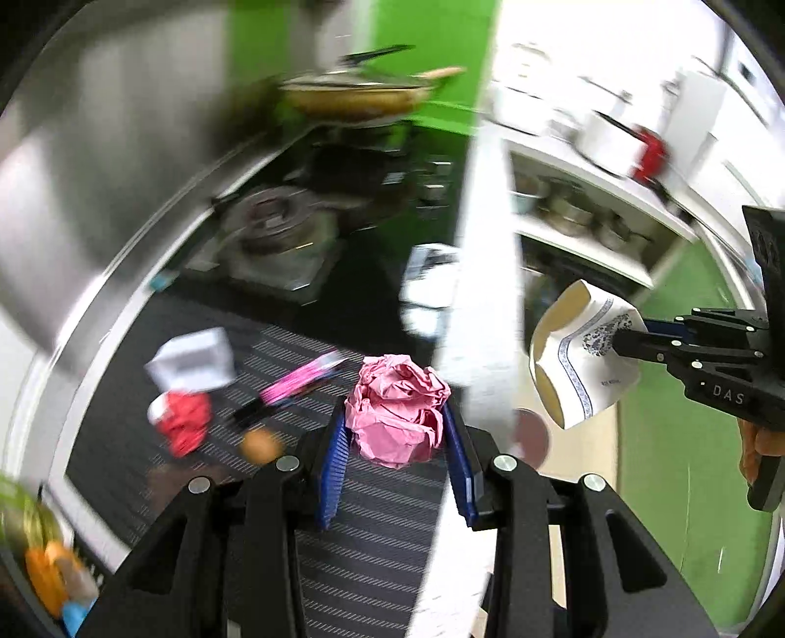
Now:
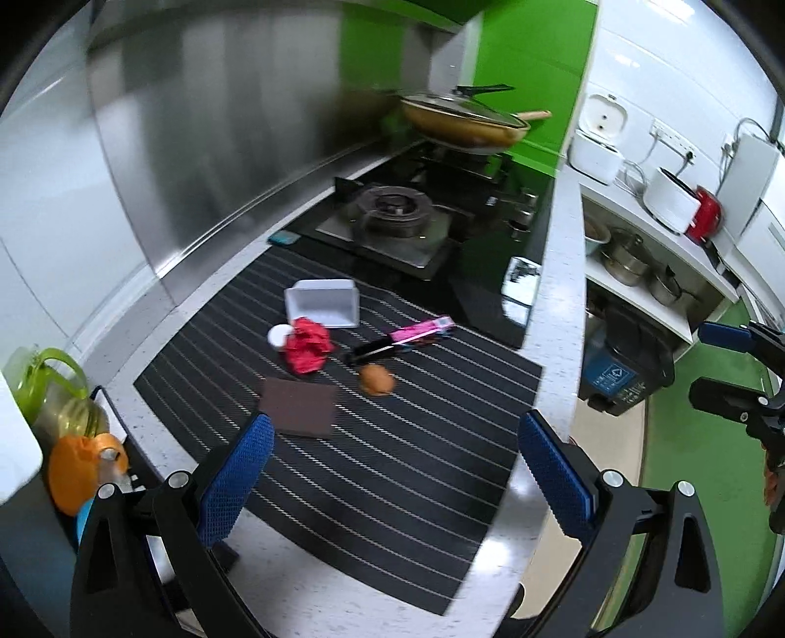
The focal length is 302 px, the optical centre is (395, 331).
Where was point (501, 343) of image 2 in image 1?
hidden
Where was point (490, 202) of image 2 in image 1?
[393, 180]
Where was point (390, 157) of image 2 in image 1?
[282, 151]
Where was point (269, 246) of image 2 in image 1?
[149, 294]
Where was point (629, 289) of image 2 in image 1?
[574, 240]
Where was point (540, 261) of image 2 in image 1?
[456, 243]
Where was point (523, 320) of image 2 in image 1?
[432, 331]
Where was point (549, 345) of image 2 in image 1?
[474, 354]
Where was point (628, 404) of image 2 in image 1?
hidden
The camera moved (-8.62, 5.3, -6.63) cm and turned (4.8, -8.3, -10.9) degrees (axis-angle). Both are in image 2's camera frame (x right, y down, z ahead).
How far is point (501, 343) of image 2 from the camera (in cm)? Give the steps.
Same point in image 1: hidden, so can't triangulate
Estimated depth ≈ 36.3 cm
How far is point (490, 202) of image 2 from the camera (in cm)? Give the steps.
Same point in image 1: (393, 180)
Lens distortion: too large to triangulate
Estimated depth ≈ 57.6 cm
